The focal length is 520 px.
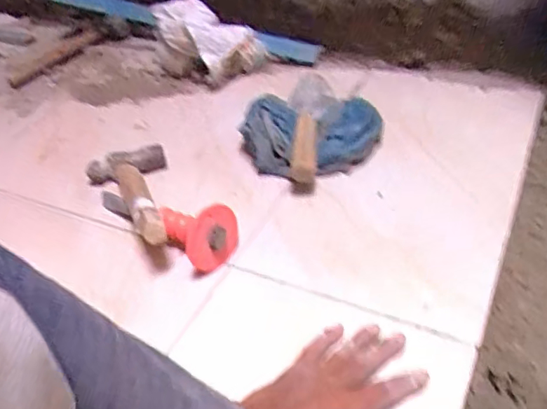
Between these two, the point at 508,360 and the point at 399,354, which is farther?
the point at 508,360

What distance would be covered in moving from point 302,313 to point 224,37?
0.543m

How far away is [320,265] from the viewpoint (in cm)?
60.9

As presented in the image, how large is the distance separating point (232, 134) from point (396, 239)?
312 mm

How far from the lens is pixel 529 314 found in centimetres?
62.7

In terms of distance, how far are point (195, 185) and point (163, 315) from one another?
230 mm

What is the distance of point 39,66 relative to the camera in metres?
1.121

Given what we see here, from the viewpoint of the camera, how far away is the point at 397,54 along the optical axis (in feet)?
3.505

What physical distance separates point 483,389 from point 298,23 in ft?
2.494

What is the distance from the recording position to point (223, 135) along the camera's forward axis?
0.827 m

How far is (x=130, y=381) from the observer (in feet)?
1.114

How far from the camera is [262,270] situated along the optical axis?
60.6cm

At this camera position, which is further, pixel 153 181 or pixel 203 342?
pixel 153 181

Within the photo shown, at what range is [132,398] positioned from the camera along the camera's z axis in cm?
33.9

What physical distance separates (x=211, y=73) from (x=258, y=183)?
296 mm

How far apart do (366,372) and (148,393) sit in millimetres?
210

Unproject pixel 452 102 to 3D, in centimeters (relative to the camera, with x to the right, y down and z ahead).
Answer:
(30.4, -17.3, 88.8)

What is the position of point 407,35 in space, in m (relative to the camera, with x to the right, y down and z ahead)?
(0.258, -0.325, 1.006)

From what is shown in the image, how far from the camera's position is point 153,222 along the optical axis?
589 mm

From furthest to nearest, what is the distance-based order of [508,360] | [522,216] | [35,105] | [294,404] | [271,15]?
[271,15] → [35,105] → [522,216] → [508,360] → [294,404]

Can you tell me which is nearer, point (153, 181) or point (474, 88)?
point (153, 181)

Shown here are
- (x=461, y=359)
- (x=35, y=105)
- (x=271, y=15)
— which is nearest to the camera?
(x=461, y=359)

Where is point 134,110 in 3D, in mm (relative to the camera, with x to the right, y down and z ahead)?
(-250, -169, 939)
